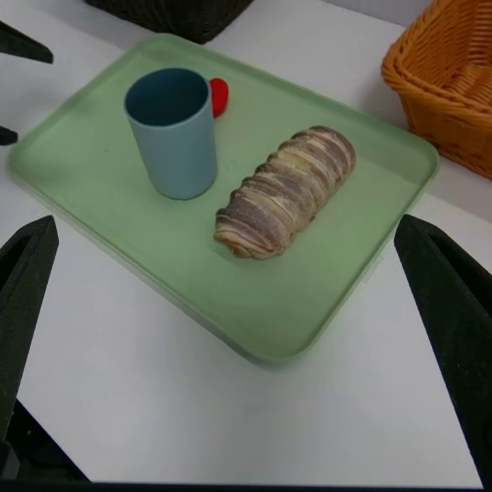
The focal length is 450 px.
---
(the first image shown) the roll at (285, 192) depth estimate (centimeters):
37
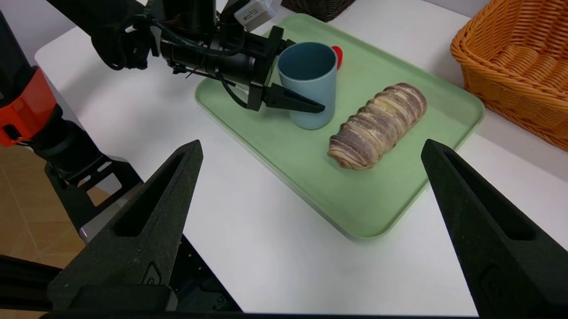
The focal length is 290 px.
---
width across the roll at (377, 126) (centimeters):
7
